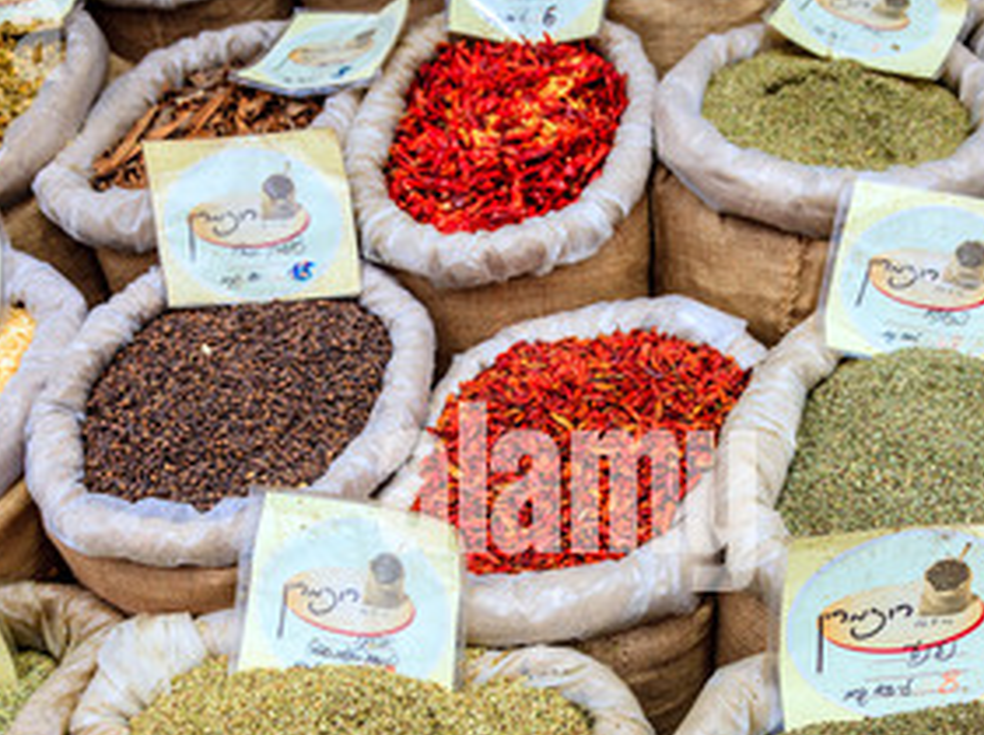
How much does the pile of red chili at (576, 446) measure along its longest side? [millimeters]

258 mm

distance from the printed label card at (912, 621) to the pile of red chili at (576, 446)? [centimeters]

28.6 cm

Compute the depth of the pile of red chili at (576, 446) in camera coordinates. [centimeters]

101.1 cm

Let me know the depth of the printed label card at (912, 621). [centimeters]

86.1 cm

